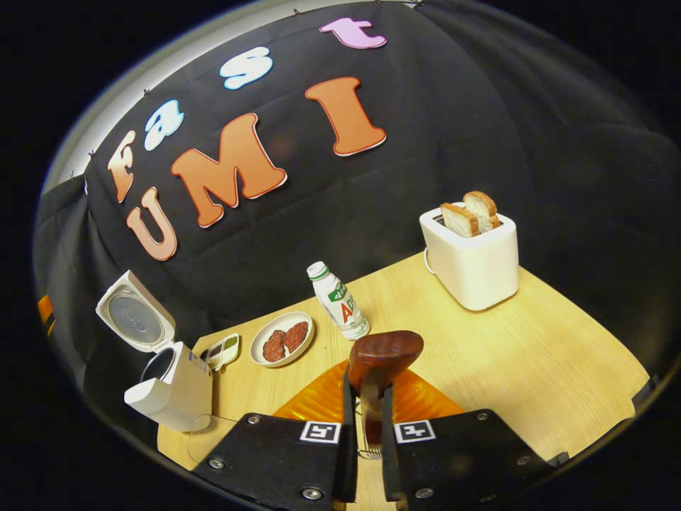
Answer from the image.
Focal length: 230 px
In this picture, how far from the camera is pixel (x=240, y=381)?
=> About 45.7 centimeters from the camera.
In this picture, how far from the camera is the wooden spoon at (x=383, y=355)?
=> About 8.2 centimeters from the camera.
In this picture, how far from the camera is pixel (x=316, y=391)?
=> About 9.5 centimeters from the camera.
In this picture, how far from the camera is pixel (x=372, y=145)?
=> About 59.2 centimeters from the camera.
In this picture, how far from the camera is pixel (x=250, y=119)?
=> About 55.1 centimeters from the camera.
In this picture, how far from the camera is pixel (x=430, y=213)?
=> About 45.9 centimeters from the camera.
